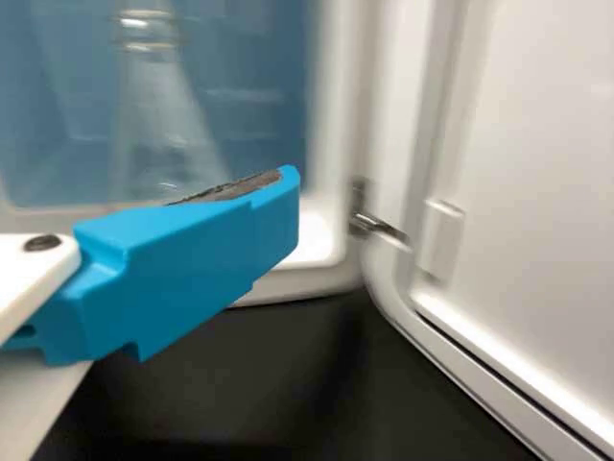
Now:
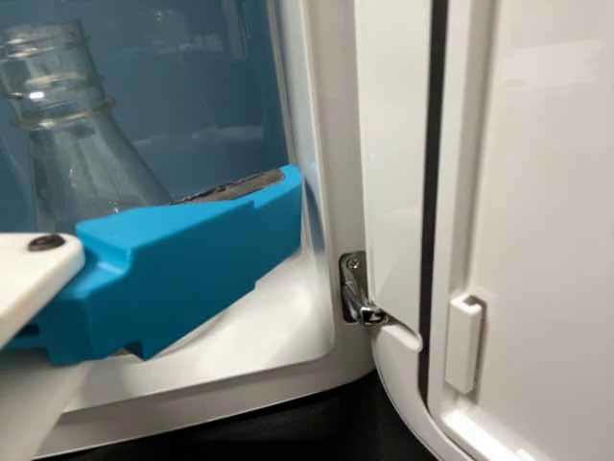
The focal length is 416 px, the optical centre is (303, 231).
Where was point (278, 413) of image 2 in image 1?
[291, 307]
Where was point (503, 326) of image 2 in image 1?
[475, 226]
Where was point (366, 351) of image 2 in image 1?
[366, 265]
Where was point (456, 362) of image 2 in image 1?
[438, 256]
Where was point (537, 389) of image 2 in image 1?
[492, 270]
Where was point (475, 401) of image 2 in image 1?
[447, 288]
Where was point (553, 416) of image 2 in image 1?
[501, 289]
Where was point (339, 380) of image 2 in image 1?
[341, 287]
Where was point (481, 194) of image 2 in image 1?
[472, 128]
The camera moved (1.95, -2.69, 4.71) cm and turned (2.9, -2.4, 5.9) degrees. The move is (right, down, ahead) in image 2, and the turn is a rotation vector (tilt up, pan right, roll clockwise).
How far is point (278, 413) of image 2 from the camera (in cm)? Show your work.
Match in image 1: (291, 307)
Lens distortion: small
Without the rotation = (291, 307) rotated by (-2.9, 2.4, -5.9) degrees = (317, 329)
Shift in y = 329 - 413 = -84 px
Pixels from centre = 329 - 231 = 98 px
Depth = (focal length * move down - pixels from centre * move ahead) / shift = (416 * (-2.69) - 98 * 4.71) / (-84) = (-1119.04 - 461.58) / (-84) = -1580.62 / (-84) = 18.8 cm
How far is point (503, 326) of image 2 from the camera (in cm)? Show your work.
Match in image 1: (475, 226)
Lens distortion: small
Without the rotation = (475, 226) rotated by (-2.9, 2.4, -5.9) degrees = (495, 228)
Shift in y = 228 - 326 = -98 px
Pixels from centre = 228 - 231 = -3 px
Depth = (focal length * move down - pixels from centre * move ahead) / shift = (416 * (-2.69) - (-3) * 4.71) / (-98) = (-1119.04 - (-14.13)) / (-98) = -1104.91 / (-98) = 11.3 cm
